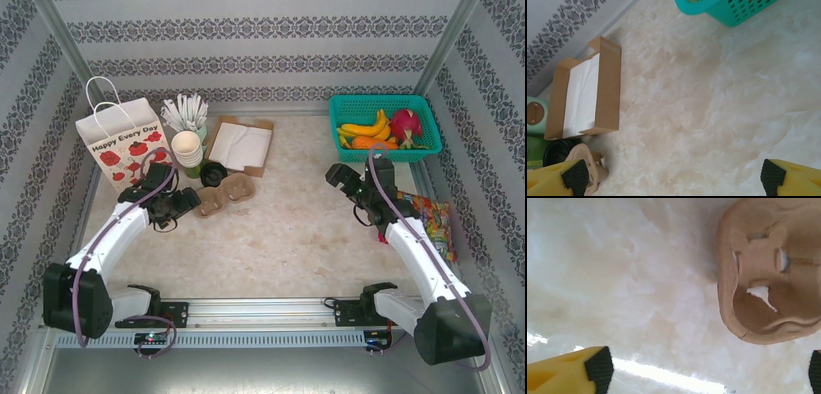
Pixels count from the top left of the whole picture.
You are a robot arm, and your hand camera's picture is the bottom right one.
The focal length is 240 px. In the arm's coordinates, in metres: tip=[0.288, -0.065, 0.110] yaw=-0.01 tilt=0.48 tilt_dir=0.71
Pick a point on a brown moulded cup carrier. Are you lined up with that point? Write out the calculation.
Brown moulded cup carrier: at (792, 277)
Where the gripper would land: (664, 298)
Error right in the image ≈ 0.112 m
Error up in the image ≈ 0.013 m
Image right, in the arm's axes = (cos(yaw), sin(yaw)) = (cos(-0.01), sin(-0.01)) = (1.000, -0.010)
Image up, in the arm's axes = (-sin(yaw), cos(yaw)) = (0.010, 1.000)
Move = error right × image right + error up × image up = 0.112 × (1.000, -0.010) + 0.013 × (0.010, 1.000) = (0.112, 0.012) m
Target = tip + move = (0.288, -0.065) + (0.112, 0.012) = (0.400, -0.053) m
Distance to move = √(0.112² + 0.012²) = 0.113 m
Lined up (within 0.02 m)? 0.113 ≥ 0.02, so no
